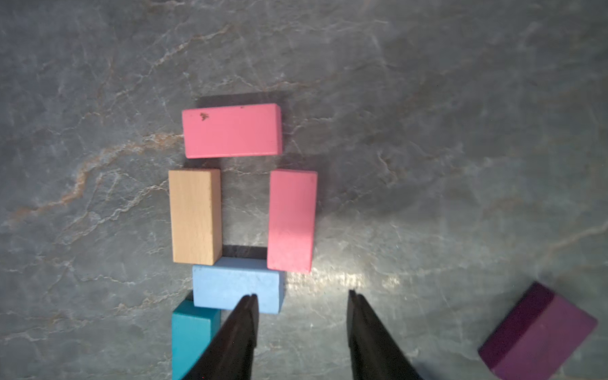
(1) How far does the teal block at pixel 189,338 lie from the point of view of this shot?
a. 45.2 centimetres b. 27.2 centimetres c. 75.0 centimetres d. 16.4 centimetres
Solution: d. 16.4 centimetres
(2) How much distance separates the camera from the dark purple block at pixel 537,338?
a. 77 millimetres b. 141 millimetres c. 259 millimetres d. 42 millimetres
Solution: b. 141 millimetres
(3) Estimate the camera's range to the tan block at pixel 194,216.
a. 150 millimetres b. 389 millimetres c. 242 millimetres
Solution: a. 150 millimetres
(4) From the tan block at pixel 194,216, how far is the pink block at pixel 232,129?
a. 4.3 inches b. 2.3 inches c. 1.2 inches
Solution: b. 2.3 inches
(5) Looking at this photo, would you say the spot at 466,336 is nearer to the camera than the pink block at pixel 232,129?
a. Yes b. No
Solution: b. No
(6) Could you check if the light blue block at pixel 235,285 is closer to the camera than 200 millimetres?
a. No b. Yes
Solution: b. Yes
